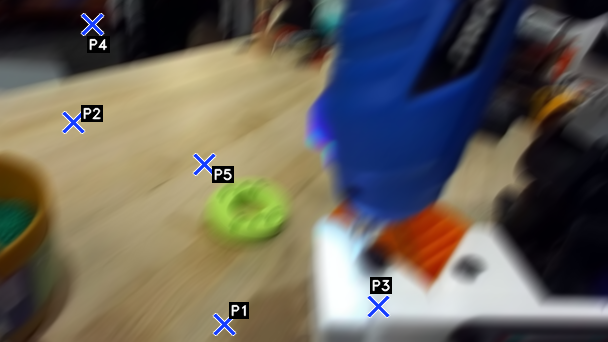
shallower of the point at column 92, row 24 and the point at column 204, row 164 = the point at column 204, row 164
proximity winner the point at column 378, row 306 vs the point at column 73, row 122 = the point at column 378, row 306
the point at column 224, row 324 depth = 11.3 inches
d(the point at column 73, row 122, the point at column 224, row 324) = 13.9 inches
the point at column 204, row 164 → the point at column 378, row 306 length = 15.5 inches
